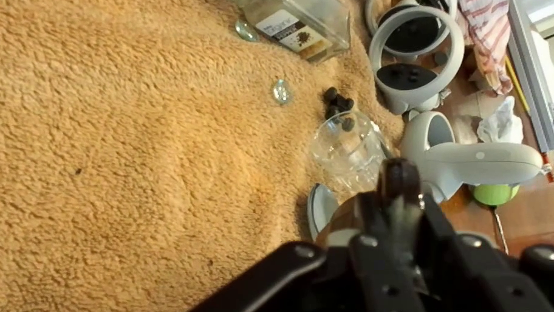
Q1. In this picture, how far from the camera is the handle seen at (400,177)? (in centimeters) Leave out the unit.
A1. 15.5

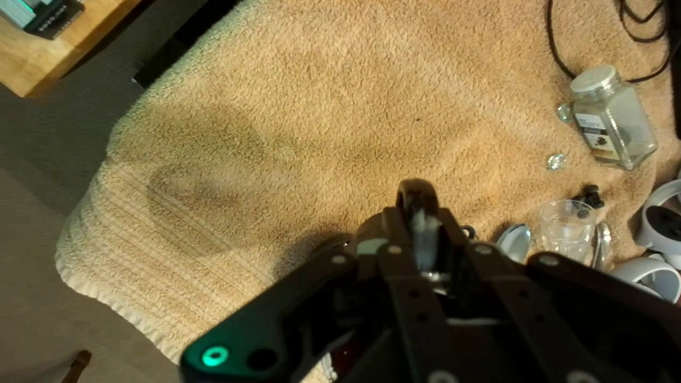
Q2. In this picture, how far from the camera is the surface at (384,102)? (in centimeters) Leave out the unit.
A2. 34.8

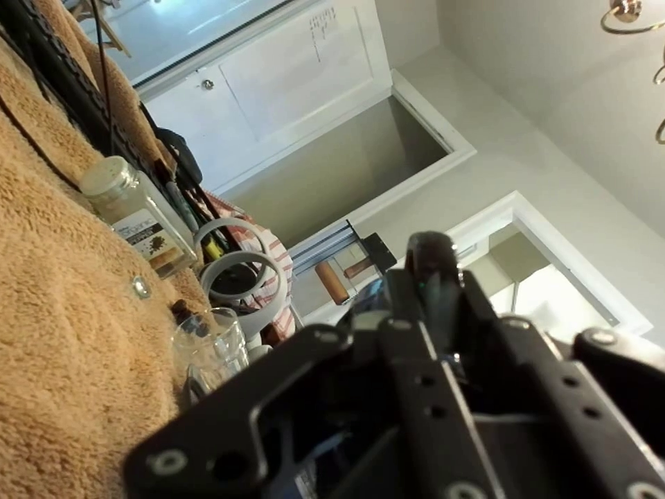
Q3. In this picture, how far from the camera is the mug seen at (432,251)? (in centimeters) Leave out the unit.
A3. 16.3

